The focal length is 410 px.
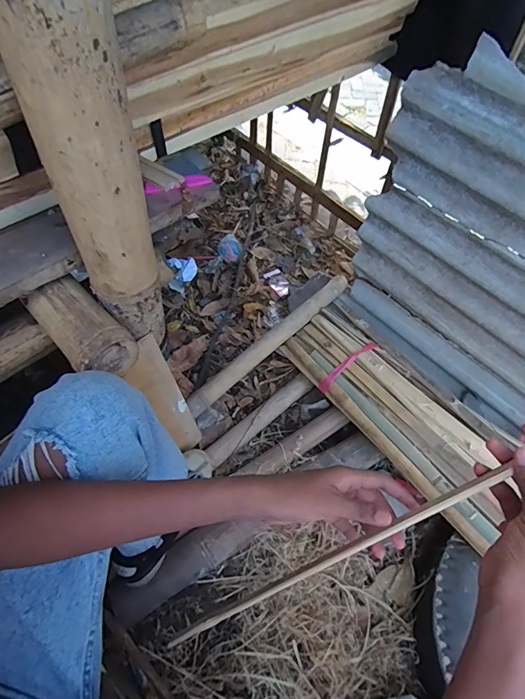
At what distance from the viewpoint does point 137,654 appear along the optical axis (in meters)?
0.709

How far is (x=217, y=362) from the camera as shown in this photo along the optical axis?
1066mm

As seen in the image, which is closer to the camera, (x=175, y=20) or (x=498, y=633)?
(x=498, y=633)

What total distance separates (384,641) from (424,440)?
381 millimetres

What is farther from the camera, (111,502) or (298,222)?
(298,222)

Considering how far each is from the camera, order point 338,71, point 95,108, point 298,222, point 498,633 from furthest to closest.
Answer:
point 298,222 → point 338,71 → point 95,108 → point 498,633

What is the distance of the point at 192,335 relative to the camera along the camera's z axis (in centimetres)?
113.6

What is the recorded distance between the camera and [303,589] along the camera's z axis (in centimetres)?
78.2

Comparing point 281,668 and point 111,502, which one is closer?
point 111,502

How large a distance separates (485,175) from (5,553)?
892mm

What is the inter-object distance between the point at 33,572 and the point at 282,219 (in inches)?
48.20

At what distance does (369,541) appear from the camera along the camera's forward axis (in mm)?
392

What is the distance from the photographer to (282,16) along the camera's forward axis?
55.7 centimetres

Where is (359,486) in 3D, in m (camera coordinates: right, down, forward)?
(0.096, 0.136, 0.404)

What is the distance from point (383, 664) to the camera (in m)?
0.740

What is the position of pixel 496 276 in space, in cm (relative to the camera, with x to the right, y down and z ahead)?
(46.7, -14.6, 81.0)

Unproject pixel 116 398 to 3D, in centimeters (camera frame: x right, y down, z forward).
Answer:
(-15.5, 5.2, 43.2)

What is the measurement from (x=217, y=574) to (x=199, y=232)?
0.981 metres

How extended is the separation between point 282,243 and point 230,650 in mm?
1090

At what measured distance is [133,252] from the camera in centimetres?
46.0

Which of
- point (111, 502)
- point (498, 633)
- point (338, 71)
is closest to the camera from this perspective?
point (498, 633)

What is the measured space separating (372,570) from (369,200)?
0.803 meters

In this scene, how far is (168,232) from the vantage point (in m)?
1.252
